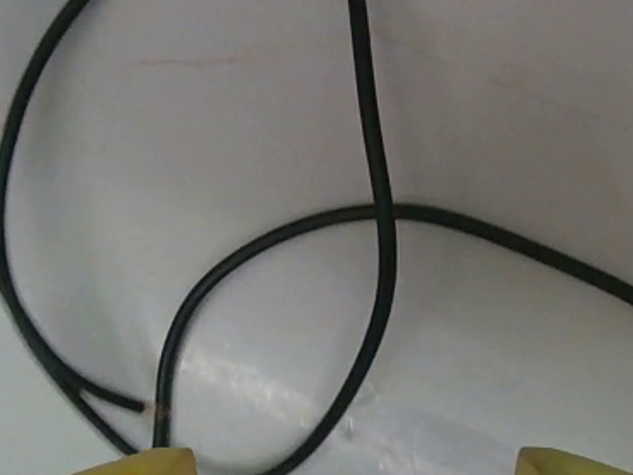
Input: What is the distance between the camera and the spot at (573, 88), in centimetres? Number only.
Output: 11.9
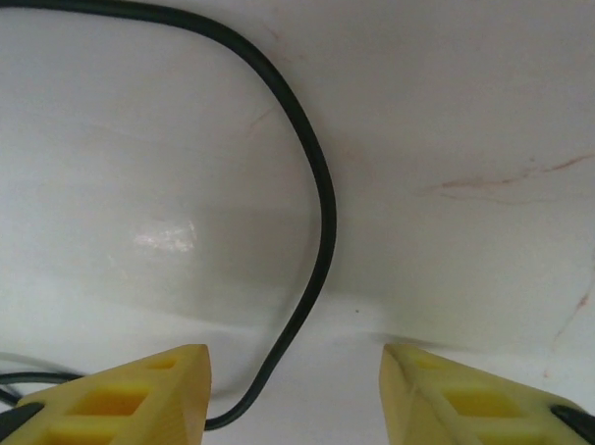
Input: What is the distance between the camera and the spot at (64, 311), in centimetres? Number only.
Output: 10.7
